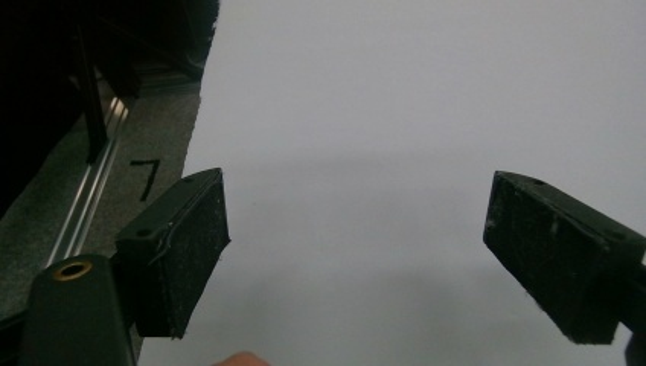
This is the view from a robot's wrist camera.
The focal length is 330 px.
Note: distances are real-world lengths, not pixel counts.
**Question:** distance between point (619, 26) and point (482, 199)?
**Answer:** 180 mm

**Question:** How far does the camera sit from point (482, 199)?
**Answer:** 155 mm

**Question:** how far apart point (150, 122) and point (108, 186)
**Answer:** 311 mm

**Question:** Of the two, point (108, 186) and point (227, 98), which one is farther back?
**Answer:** point (108, 186)

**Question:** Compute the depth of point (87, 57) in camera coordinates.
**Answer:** 1079 mm

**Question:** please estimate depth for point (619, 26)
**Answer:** 221 mm

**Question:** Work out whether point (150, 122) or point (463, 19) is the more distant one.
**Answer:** point (150, 122)

